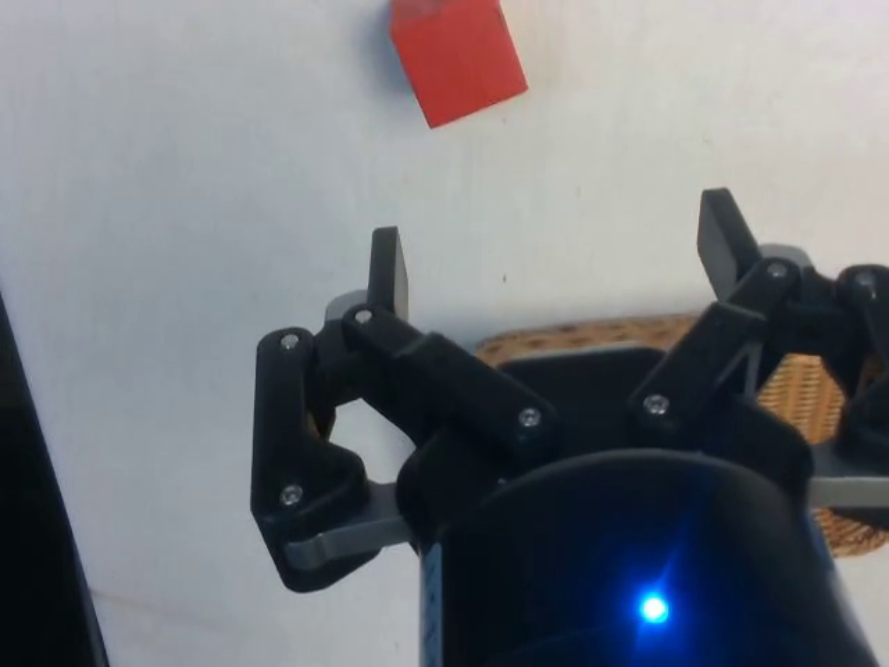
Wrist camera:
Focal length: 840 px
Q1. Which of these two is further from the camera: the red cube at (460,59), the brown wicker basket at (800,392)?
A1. brown wicker basket

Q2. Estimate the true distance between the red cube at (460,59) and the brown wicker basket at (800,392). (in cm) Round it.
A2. 32

